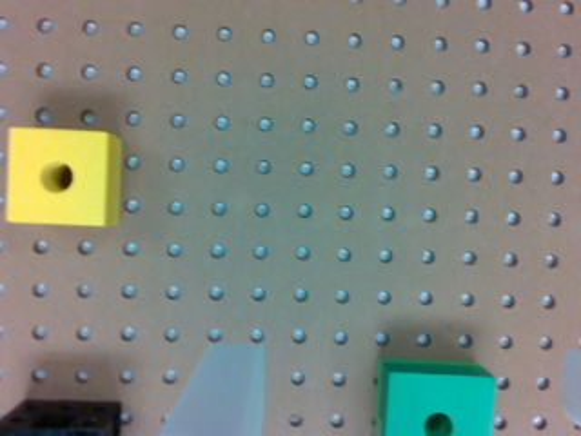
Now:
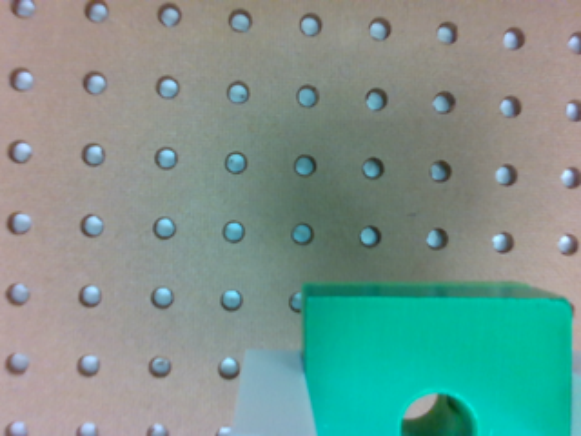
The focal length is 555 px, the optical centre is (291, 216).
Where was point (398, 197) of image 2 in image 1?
[442, 316]
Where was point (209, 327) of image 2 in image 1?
[327, 396]
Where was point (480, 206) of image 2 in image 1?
[493, 321]
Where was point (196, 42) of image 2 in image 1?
[320, 227]
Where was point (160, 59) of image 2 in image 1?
[299, 237]
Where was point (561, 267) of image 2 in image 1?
[543, 357]
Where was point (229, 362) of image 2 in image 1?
[339, 417]
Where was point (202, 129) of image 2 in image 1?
[323, 278]
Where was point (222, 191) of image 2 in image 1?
[335, 314]
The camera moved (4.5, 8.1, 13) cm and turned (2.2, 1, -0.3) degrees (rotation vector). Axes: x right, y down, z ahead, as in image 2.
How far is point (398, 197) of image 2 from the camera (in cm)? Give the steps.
In image 1: (442, 316)
Lens distortion: small
With the camera's turn undone = (442, 316) rotated by (-2.2, -1, 0.3) degrees = (432, 338)
Shift in y = 338 - 197 = 141 px
Pixels from centre = 338 - 216 = 122 px
Depth = (focal length * move down - pixels from centre * move ahead) / shift = (555 * 8.1 - 122 * 13) / 141 = (4495.5 - 1586) / 141 = 2909.5 / 141 = 20.6 cm
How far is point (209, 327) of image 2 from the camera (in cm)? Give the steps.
In image 1: (327, 396)
Lens distortion: small
With the camera's turn undone = (327, 396) rotated by (-2.2, -1, 0.3) degrees = (317, 420)
Shift in x = 317 - 209 = 108 px
Pixels from centre = 317 - 291 = 26 px
Depth = (focal length * move right - pixels from centre * move ahead) / shift = (555 * 4.5 - 26 * 13) / 108 = (2497.5 - 338) / 108 = 2159.5 / 108 = 20.0 cm
